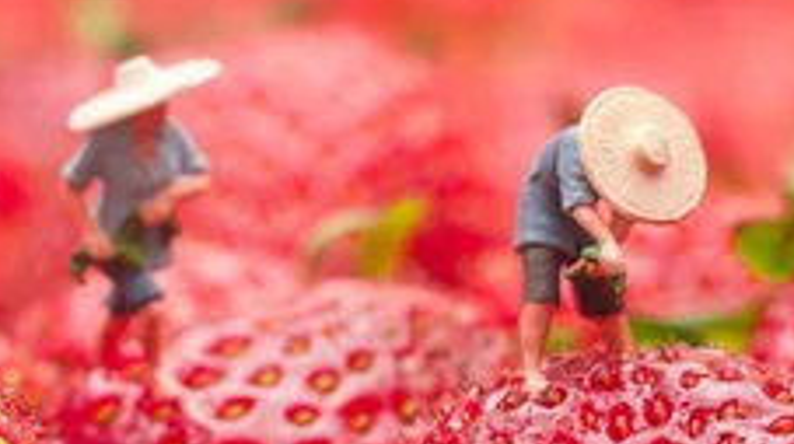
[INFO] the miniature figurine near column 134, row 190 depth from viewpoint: 26.7 centimetres
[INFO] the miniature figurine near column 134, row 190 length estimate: 2.1 centimetres
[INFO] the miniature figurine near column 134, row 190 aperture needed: 0.9 centimetres
